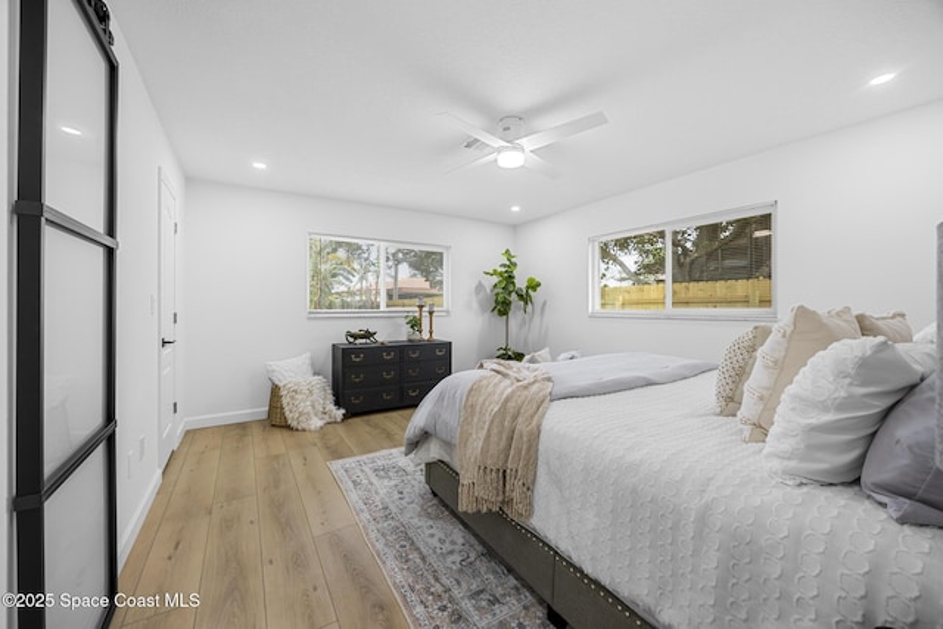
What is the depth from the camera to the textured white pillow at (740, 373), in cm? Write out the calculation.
Edges: (761, 324), (722, 416)
Real size across the view ≈ 41.0 cm
Size in pixels = sqrt((761 - 722)^2 + (416 - 324)^2) = 100 px
Focal length ≈ 390 px
Distance = focal length * real size / size in pixels = 390 * 41.0 / 100 = 159.9 cm
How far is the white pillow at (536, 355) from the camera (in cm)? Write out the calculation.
Edges: (522, 361), (551, 353)
Real size across the view ≈ 33.5 cm
Size in pixels = sqrt((551 - 522)^2 + (361 - 353)^2) = 30 px
Distance = focal length * real size / size in pixels = 390 * 33.5 / 30 = 435.5 cm
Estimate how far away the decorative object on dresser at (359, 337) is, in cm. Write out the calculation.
Edges: (344, 337), (376, 335)
Real size across the view ≈ 36.7 cm
Size in pixels = sqrt((376 - 344)^2 + (337 - 335)^2) = 32 px
Distance = focal length * real size / size in pixels = 390 * 36.7 / 32 = 447.3 cm
